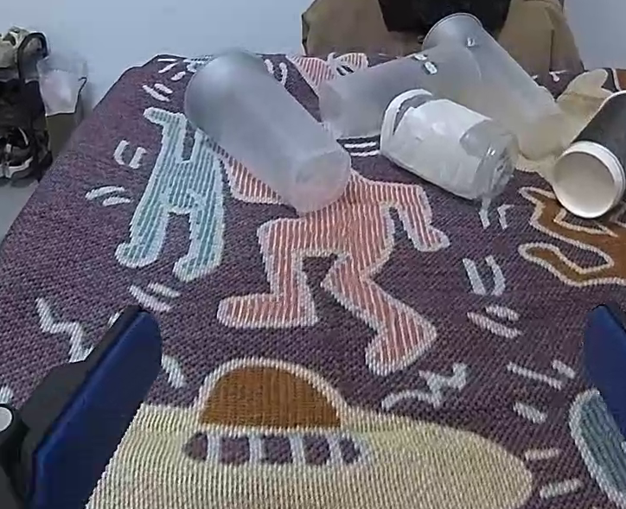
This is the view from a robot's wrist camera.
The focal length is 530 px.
point (54,479)-point (483,388) closer to camera: point (54,479)
point (350,9)-point (488,283) closer to camera: point (488,283)
point (177,409)-point (601,353) closer to camera: point (601,353)
lens-to-point (466,450) distance: 0.243 m
